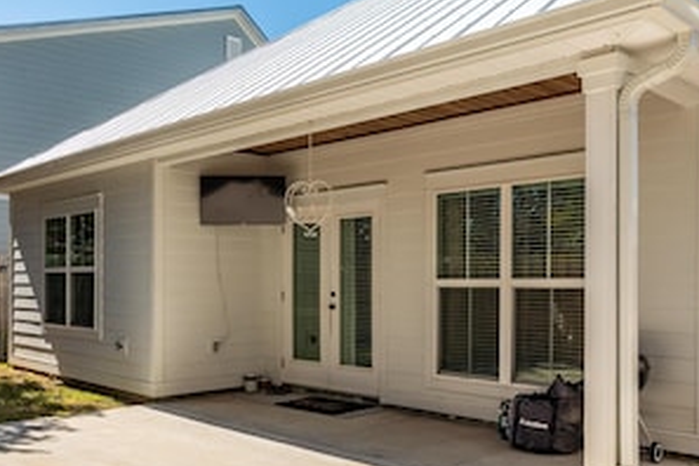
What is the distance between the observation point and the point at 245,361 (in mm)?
8095

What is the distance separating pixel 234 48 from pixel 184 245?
10298mm

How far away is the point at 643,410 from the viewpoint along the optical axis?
5.25m

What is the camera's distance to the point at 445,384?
643cm

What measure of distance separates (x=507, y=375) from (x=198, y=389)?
340 centimetres

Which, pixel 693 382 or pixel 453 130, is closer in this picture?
pixel 693 382

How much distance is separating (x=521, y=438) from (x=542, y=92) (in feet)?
8.39

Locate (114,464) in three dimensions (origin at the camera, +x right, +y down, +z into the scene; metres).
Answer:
(-1.61, 1.58, 4.80)

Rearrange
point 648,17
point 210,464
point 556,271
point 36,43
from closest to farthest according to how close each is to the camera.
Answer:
point 648,17, point 210,464, point 556,271, point 36,43

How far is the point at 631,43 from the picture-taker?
3.94m

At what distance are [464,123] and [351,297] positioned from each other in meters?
2.11

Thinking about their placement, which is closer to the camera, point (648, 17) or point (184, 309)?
point (648, 17)

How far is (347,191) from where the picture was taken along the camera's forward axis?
24.3ft

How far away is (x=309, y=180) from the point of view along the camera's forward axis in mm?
7768

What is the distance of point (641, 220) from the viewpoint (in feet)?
17.8

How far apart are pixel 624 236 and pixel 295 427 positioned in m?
3.25

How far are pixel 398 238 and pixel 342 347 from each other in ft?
4.47

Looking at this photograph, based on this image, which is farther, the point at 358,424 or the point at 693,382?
the point at 358,424

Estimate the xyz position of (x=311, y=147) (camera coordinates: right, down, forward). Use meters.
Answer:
(-0.40, -0.86, 7.49)

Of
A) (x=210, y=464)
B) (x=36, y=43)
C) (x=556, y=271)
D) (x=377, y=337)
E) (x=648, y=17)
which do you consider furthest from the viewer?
(x=36, y=43)

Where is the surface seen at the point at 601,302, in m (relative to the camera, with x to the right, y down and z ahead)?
(1.34, 0.38, 3.97)

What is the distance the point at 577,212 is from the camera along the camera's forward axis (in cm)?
568

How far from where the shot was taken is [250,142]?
6.32 m
